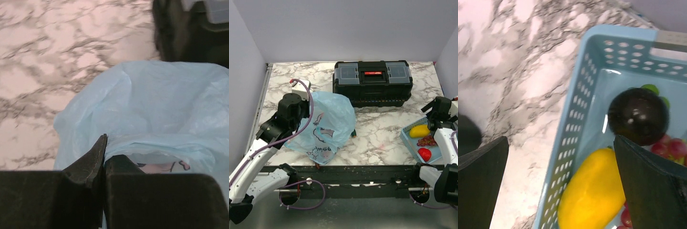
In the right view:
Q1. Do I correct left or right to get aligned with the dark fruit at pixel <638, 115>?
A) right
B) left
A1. A)

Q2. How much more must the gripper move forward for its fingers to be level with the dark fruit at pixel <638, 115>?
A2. 0.031 m

